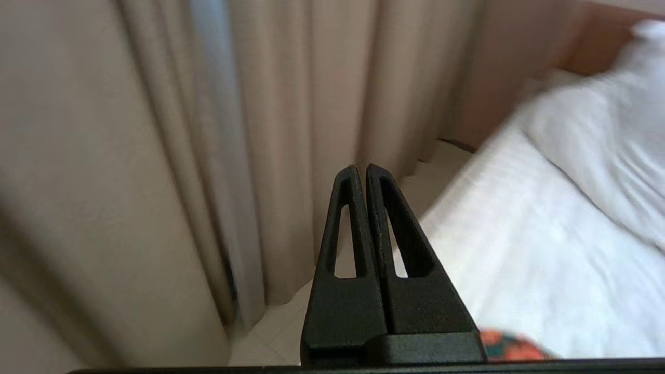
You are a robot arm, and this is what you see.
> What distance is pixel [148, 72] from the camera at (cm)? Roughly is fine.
51 centimeters
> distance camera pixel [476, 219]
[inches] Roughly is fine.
38 inches
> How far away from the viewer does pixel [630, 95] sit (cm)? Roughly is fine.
110 centimeters
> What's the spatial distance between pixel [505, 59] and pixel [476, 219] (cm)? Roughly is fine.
135 centimeters
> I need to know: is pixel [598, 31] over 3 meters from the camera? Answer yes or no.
no
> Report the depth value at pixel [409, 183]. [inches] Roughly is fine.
77 inches
